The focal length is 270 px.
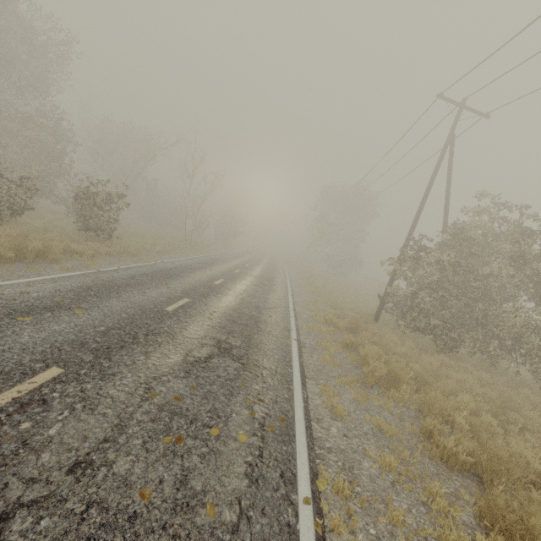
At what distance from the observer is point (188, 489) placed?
274 centimetres

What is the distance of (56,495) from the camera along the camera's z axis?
2320mm

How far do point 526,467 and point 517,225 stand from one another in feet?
34.9

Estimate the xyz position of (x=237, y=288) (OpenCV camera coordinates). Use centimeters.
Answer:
(-156, 85, 1260)

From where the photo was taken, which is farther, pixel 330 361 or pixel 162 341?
pixel 330 361

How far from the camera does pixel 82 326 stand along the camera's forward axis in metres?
5.23

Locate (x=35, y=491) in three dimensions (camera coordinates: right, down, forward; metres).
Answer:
(-2.00, 1.88, 2.31)

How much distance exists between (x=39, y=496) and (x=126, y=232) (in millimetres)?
25277

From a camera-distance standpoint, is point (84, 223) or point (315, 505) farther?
point (84, 223)

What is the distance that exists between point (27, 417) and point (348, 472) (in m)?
4.08

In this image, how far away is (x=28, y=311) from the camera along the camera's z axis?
529 centimetres

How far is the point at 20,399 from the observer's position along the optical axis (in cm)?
317

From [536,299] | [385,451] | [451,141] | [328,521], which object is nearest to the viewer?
[328,521]

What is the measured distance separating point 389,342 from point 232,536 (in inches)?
335

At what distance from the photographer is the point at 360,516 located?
3.23m

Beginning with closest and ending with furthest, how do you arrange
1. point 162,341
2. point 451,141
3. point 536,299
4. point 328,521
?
point 328,521, point 162,341, point 536,299, point 451,141

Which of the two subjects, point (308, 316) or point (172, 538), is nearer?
point (172, 538)

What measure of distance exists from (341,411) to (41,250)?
37.2 feet

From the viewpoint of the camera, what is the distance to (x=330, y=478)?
3619 millimetres

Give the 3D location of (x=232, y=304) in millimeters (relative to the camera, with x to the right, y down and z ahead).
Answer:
(-1380, 1228, 9703)

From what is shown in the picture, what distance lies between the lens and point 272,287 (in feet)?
52.0

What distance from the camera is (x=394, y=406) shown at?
6.20m
